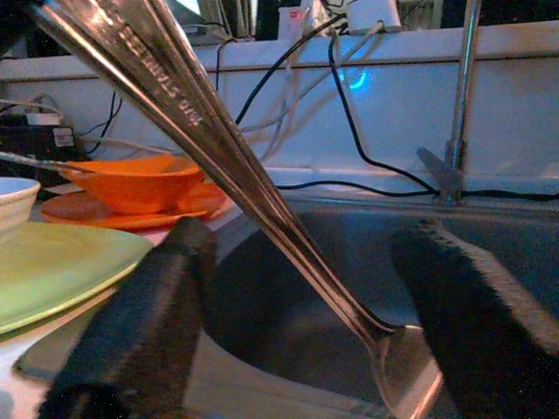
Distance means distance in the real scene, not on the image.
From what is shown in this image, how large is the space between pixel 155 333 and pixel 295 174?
0.52 meters

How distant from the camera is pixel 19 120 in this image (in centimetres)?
62.1

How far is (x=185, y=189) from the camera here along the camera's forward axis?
44.0cm

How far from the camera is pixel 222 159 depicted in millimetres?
82

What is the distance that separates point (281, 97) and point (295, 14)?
141 mm

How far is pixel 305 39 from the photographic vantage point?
0.51m

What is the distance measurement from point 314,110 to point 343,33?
0.381 feet

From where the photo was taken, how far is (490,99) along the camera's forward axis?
46.6 centimetres

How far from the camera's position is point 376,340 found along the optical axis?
0.399 ft

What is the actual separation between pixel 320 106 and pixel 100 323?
52.7 cm

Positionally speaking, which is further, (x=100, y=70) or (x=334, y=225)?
(x=334, y=225)

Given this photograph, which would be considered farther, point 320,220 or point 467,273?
point 320,220

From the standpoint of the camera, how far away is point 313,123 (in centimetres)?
55.7

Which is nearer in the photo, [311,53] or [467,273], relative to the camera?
[467,273]

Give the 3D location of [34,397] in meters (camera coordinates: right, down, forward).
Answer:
(-0.101, 0.081, 0.146)

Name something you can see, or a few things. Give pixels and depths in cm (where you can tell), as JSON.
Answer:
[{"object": "metal utensil handle", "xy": [235, 166], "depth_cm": 8.5}, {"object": "orange dish", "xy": [136, 183]}]

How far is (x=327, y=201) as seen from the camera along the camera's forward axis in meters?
0.50

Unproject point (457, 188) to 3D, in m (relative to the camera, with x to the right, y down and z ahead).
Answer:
(0.239, -0.022, 0.456)
